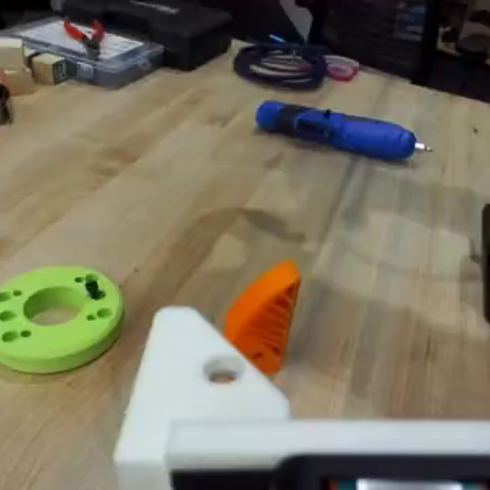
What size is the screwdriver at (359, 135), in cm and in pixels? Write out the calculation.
True size: about 24.7 cm
Endpoints: (255, 116), (432, 149)
Size in the image = sqrt((432 - 255)^2 + (149 - 116)^2) = 180 px
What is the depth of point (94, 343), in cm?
32.3
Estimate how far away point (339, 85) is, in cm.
84.0
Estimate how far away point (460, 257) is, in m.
0.493
